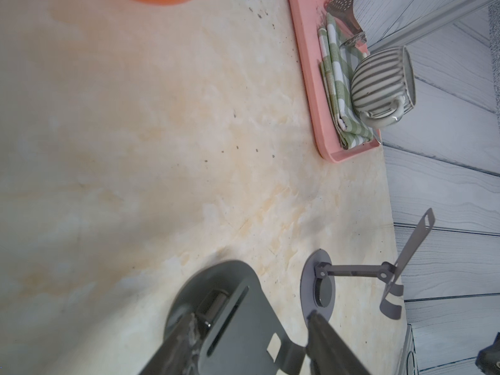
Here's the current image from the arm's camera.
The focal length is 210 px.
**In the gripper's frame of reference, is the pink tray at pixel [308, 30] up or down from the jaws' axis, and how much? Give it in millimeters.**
146 mm up.

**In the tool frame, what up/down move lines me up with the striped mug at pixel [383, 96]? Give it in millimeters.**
76 mm up.

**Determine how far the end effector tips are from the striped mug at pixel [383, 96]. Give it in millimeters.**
342 mm.

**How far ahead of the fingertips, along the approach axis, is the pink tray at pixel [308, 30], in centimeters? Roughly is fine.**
26 cm.

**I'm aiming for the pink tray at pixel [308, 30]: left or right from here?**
Right.

